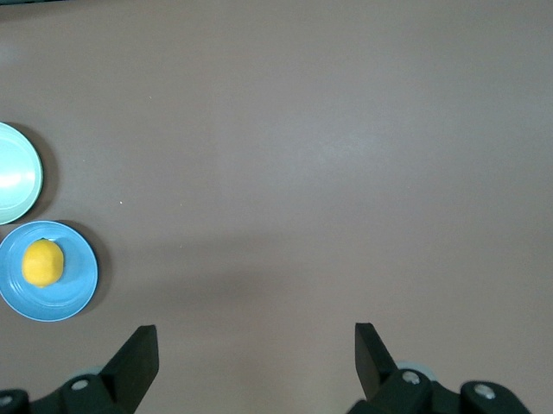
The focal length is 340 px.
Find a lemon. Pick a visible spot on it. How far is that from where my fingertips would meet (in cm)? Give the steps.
Where the fingertips would meet: at (256, 329), depth ≈ 16.4 cm
Lemon: at (43, 258), depth ≈ 60.3 cm
Ahead = object depth − fingertip depth = 60.3 − 16.4 = 43.9 cm
Right of the fingertips ≈ -41.8 cm
Down from the fingertips ≈ 3.2 cm
Straight-line distance = √(ahead² + right² + down²) = √(43.9² + (-41.8)² + 3.2²) = 60.7 cm
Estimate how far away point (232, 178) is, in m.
0.65
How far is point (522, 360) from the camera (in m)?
0.67
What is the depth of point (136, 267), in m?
0.66
